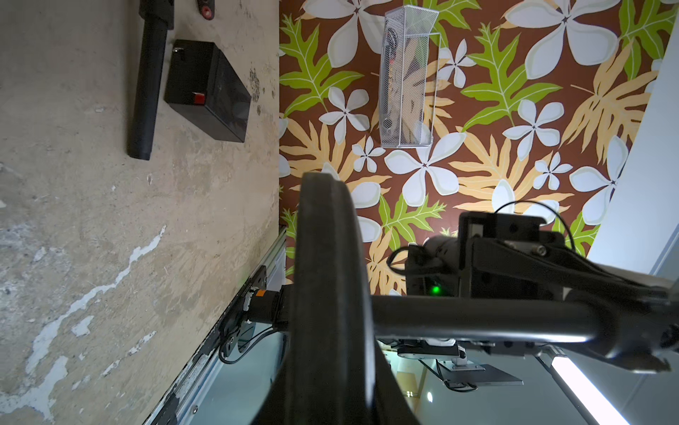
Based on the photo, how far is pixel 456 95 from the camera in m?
0.637

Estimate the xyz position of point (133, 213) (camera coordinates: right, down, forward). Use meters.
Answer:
(-0.198, 0.004, 0.231)

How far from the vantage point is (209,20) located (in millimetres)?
302

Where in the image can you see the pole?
(477, 319)

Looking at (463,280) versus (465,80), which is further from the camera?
(465,80)

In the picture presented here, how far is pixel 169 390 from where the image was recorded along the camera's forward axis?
12.06 inches

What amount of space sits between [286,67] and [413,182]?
476mm

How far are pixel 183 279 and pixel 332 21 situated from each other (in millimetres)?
661

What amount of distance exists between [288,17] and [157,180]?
59.0 cm

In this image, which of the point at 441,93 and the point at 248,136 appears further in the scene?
the point at 441,93

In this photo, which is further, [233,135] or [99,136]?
[233,135]

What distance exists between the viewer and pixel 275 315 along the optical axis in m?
0.477

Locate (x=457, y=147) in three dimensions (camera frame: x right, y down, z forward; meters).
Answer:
(0.337, -0.163, 0.668)

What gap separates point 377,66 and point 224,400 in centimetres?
80.0

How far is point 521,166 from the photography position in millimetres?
664

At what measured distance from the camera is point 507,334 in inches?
4.33

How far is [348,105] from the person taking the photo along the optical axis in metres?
0.674

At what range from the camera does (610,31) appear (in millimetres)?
574
